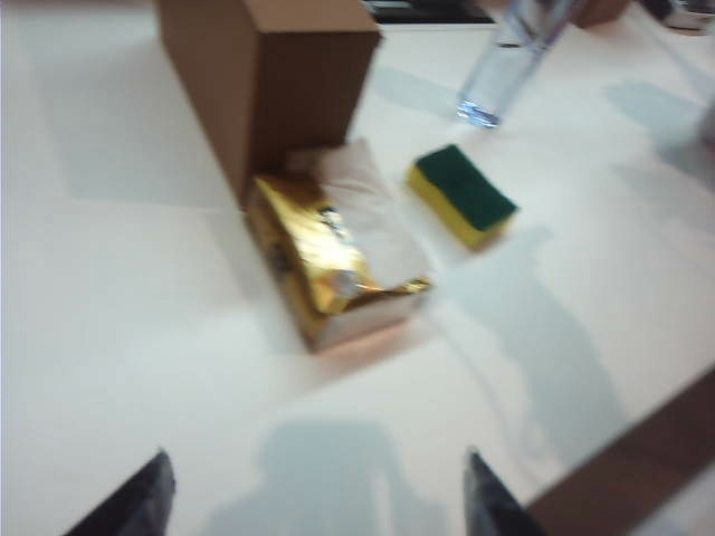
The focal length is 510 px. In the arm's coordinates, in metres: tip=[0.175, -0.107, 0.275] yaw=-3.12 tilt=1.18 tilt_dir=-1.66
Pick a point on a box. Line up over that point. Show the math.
Box: at (272, 69)
Where the gripper would land: below the image
Error right in the image ≈ -0.033 m
Error up in the image ≈ 0.280 m
Image right, in the arm's axes = (cos(yaw), sin(yaw)) = (cos(-3.12), sin(-3.12)) = (-1.000, -0.022)
Image up, in the arm's axes = (-sin(yaw), cos(yaw)) = (0.022, -1.000)
Move = error right × image right + error up × image up = -0.033 × (-1.000, -0.022) + 0.280 × (0.022, -1.000) = (0.039, -0.279) m
Target = tip + move = (0.175, -0.107) + (0.039, -0.279) = (0.214, -0.386) m
Length of the move = √(0.039² + (-0.279)²) = 0.282 m
Lined up to begin with (within 0.02 m)? 0.282 ≥ 0.02, so no
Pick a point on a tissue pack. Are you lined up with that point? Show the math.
Tissue pack: at (339, 302)
Where the gripper would land: below the image
Error right in the image ≈ 0.042 m
Error up in the image ≈ 0.175 m
Image right, in the arm's axes = (cos(yaw), sin(yaw)) = (cos(-3.12), sin(-3.12)) = (-1.000, -0.022)
Image up, in the arm's axes = (-sin(yaw), cos(yaw)) = (0.022, -1.000)
Move = error right × image right + error up × image up = 0.042 × (-1.000, -0.022) + 0.175 × (0.022, -1.000) = (-0.038, -0.176) m
Target = tip + move = (0.175, -0.107) + (-0.038, -0.176) = (0.137, -0.283) m
Length of the move = √((-0.038)² + (-0.176)²) = 0.180 m
Lined up (within 0.02 m)? 0.180 ≥ 0.02, so no
